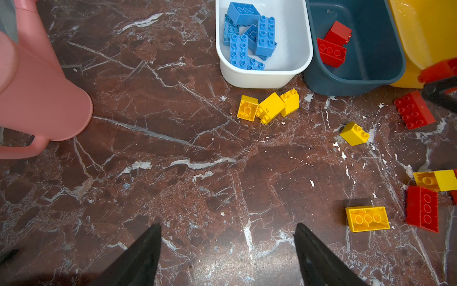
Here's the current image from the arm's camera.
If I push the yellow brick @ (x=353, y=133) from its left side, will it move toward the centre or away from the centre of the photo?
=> Away from the centre.
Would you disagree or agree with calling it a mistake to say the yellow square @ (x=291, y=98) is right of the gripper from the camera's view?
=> Disagree.
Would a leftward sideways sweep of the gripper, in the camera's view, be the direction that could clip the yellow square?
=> No.
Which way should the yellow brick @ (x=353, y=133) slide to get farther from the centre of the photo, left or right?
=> Right.
